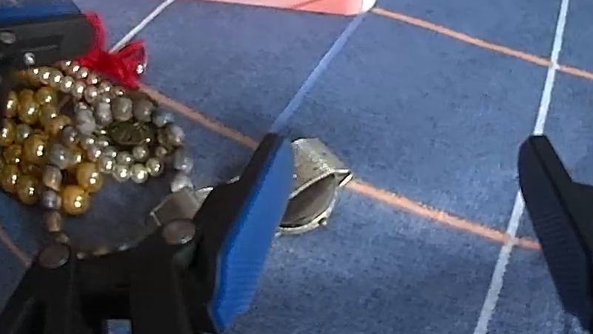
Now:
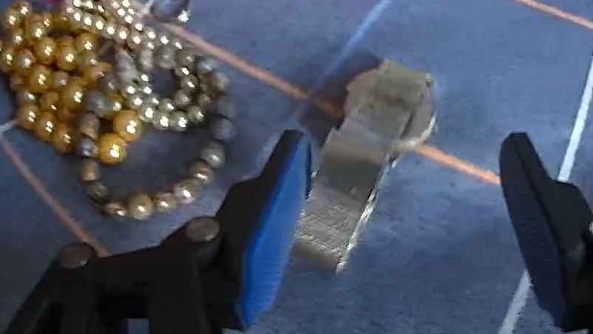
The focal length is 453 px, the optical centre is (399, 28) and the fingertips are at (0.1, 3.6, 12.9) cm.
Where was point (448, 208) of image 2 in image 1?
[402, 248]
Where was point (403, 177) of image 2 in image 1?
[358, 221]
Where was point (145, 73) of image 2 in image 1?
[103, 126]
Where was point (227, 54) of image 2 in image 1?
[181, 106]
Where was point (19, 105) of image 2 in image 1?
out of view
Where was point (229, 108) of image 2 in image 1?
[184, 161]
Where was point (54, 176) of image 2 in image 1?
[20, 229]
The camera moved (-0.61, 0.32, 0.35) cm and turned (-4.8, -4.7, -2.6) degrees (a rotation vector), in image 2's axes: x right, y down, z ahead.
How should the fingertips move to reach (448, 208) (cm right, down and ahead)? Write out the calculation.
Match in image 1: (402, 248)
Lens distortion: too large to triangulate
Estimated depth ≈ 13.0 cm
Right of the camera ≈ 1.5 cm
Down from the camera ≈ 5.5 cm
From the fingertips = (right, down, depth) − fingertips = (1.5, 5.5, 13.0) − (0.1, 3.6, 12.9) = (1.4, 1.9, 0.1) cm
If I closed now, would that point be between the fingertips? maybe
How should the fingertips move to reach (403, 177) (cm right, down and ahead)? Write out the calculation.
Match in image 1: (358, 221)
Lens distortion: too large to triangulate
Estimated depth ≈ 13.6 cm
Right of the camera = (x − centre x) × depth ÷ focal length = (403 − 399) × 13.6 ÷ 453 = 0.1 cm
Down from the camera = (y − centre y) × depth ÷ focal length = (177 − 28) × 13.6 ÷ 453 = 4.5 cm
From the fingertips = (right, down, depth) − fingertips = (0.1, 4.5, 13.6) − (0.1, 3.6, 12.9) = (0.0, 0.9, 0.7) cm
If I closed now, would that point be between the fingertips? maybe
